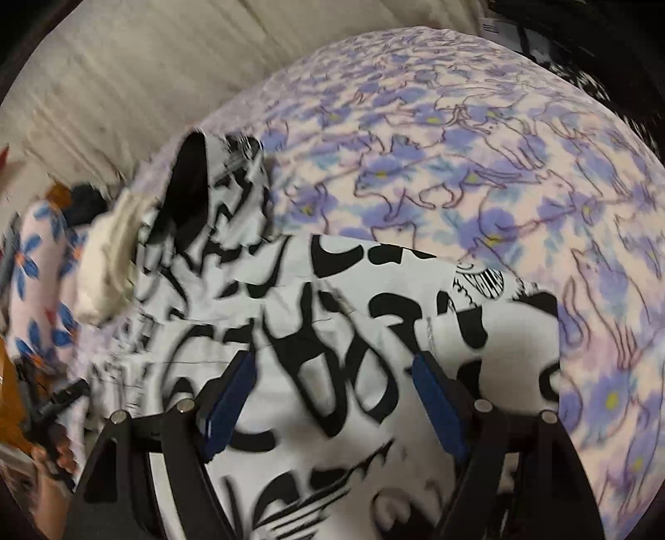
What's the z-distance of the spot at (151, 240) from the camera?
0.339 m
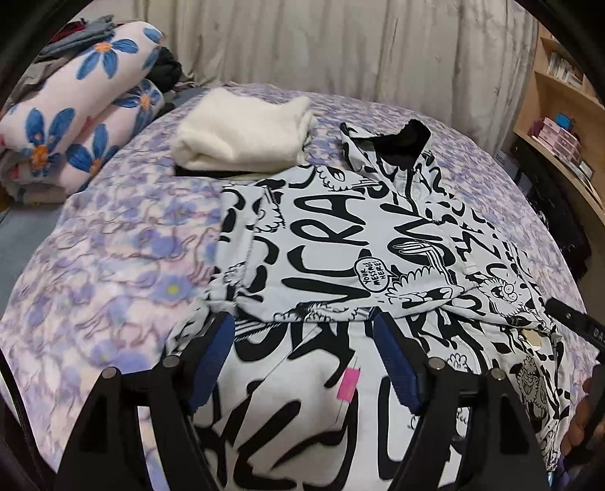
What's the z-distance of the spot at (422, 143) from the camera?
0.477 m
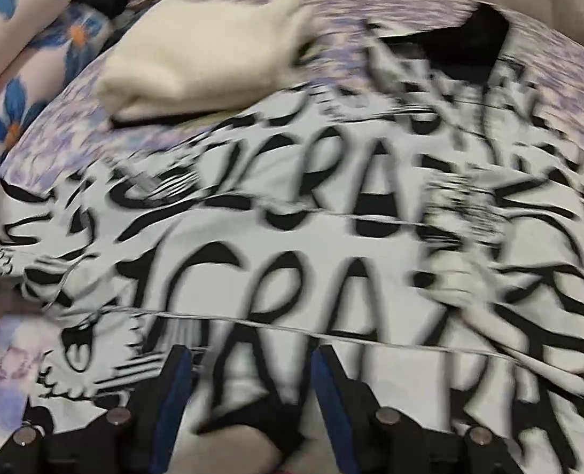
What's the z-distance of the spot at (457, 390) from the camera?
0.162 m
